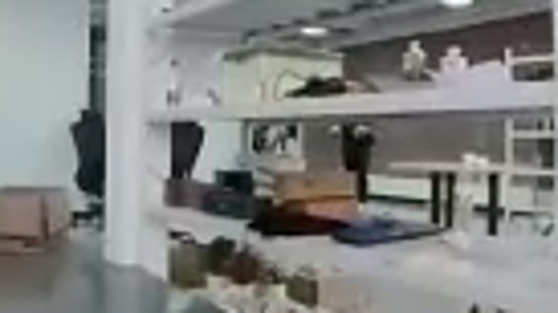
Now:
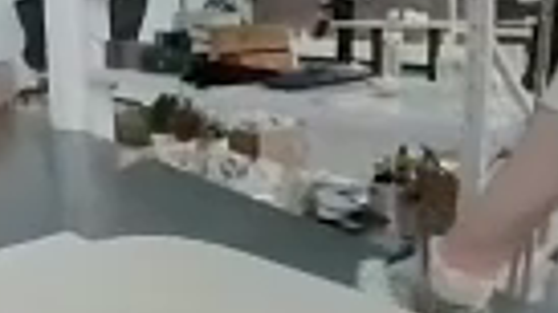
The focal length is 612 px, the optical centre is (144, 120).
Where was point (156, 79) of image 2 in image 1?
[217, 221]
